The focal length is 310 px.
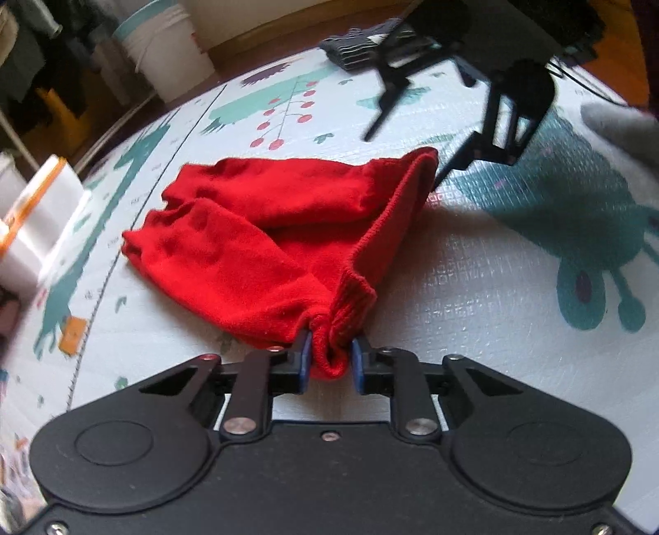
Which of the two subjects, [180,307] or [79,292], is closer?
[180,307]

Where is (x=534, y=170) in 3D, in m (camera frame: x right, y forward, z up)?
(0.185, 0.226, 0.086)

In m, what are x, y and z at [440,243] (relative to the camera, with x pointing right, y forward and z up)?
(0.081, 0.218, 0.016)

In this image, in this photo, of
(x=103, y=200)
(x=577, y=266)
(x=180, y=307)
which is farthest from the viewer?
(x=103, y=200)

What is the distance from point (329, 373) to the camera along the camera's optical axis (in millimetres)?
149

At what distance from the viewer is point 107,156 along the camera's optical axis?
0.929 meters

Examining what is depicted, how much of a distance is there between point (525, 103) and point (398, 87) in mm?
97

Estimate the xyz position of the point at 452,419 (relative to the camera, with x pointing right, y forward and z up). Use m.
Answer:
(0.035, 0.075, -0.044)

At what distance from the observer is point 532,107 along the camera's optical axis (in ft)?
0.542

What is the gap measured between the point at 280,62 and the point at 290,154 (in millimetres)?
561

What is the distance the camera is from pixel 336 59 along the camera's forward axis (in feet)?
1.696

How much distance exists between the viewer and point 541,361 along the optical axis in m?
0.145

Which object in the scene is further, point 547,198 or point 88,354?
point 88,354

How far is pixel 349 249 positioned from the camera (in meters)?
0.229

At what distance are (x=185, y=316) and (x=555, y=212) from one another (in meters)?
0.335

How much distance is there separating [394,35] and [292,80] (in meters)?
0.454

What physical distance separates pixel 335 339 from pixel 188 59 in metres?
1.353

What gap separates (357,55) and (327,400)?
21.63 inches

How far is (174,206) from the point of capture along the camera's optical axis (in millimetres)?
347

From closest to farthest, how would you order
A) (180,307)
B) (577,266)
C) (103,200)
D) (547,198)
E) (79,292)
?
(577,266) → (547,198) → (180,307) → (79,292) → (103,200)

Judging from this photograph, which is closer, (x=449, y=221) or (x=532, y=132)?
(x=532, y=132)

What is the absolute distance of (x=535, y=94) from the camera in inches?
6.32

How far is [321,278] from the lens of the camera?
0.220m
